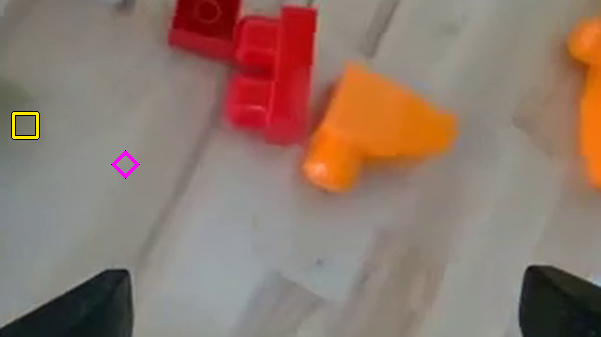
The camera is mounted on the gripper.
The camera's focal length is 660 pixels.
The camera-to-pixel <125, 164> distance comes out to 31.9 cm.
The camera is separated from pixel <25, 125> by 31.0 cm.
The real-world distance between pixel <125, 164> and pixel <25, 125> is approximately 5.1 cm.
